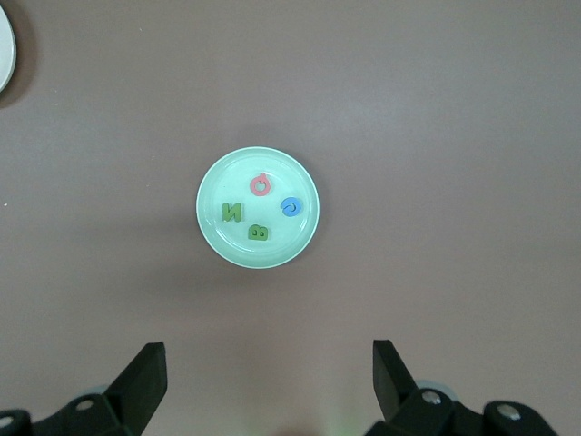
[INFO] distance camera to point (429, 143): 57.0 centimeters
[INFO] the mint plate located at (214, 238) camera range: 58.2 centimeters
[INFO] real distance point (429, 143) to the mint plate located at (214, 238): 38.5 centimeters
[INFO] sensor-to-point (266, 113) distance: 56.6 centimeters
